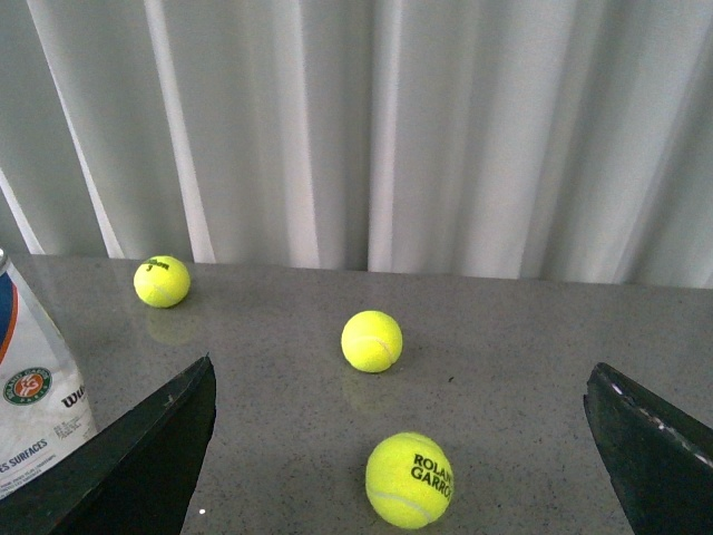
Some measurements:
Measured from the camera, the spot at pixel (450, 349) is 52.8 cm away.
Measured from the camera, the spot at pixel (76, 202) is 68.1 cm away.
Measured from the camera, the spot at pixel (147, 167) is 65.5 cm away.
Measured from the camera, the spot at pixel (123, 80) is 58.1 cm away.
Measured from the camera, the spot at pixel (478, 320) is 57.9 cm away.
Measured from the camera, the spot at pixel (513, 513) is 35.4 cm away.
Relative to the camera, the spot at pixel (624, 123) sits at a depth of 55.8 cm.
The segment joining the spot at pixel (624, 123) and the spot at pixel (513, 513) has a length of 48.5 cm.
